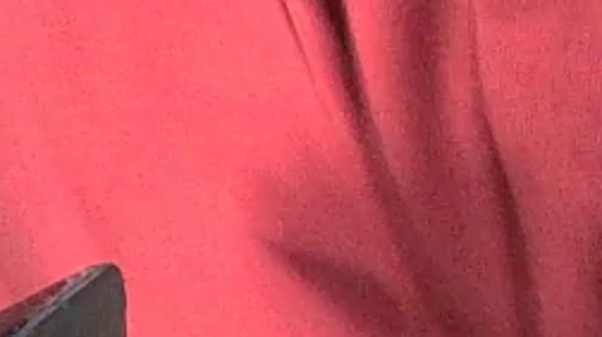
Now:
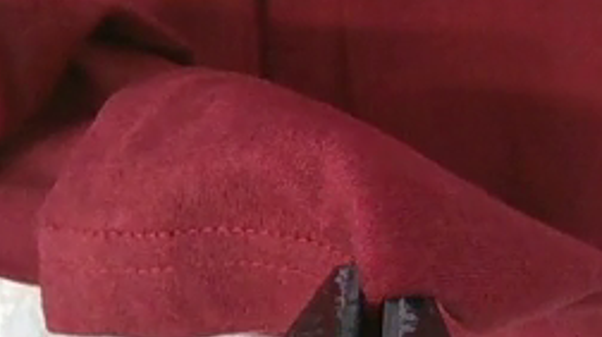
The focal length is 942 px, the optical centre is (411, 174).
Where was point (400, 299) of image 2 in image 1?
on the gripper
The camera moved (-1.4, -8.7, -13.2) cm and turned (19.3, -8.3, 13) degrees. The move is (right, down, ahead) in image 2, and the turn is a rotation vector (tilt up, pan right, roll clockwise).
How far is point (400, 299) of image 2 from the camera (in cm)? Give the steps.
Match in image 1: it moves with the camera, so can't triangulate
Estimated depth ~ 12.6 cm
